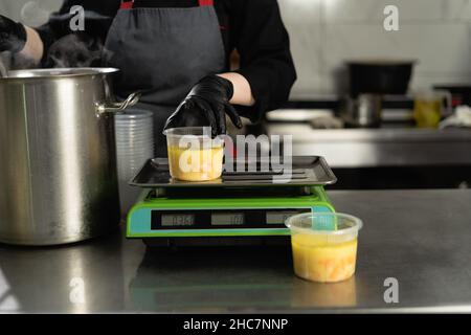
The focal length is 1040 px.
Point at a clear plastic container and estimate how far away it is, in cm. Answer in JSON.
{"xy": [323, 245], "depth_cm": 154.0}
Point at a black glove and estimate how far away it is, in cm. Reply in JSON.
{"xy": [206, 107], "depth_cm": 175.5}
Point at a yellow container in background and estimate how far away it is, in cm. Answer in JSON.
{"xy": [431, 108], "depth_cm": 330.0}
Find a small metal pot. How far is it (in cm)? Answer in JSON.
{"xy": [362, 111], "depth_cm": 324.7}
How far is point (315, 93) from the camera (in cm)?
365.7
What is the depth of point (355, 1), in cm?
360.1
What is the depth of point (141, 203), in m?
1.630
